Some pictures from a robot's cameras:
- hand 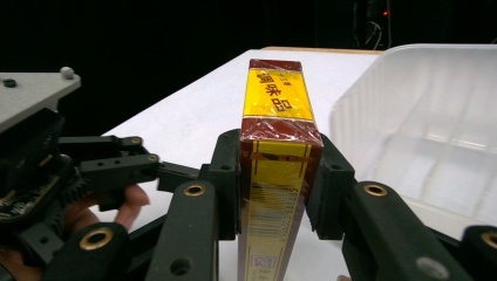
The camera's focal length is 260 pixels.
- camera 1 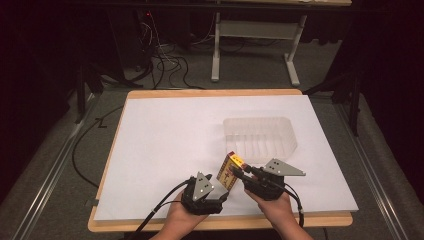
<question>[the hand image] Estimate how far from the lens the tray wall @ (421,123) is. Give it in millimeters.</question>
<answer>228</answer>
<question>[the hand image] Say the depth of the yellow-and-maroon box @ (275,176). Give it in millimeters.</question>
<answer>83</answer>
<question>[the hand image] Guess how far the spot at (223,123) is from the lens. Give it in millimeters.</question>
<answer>380</answer>
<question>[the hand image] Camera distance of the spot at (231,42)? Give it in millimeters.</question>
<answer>1244</answer>
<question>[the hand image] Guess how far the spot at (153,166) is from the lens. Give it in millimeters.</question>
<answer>151</answer>
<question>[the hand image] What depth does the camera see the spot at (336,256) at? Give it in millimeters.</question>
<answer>187</answer>
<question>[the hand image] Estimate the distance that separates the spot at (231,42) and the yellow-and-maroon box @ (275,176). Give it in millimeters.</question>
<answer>1263</answer>
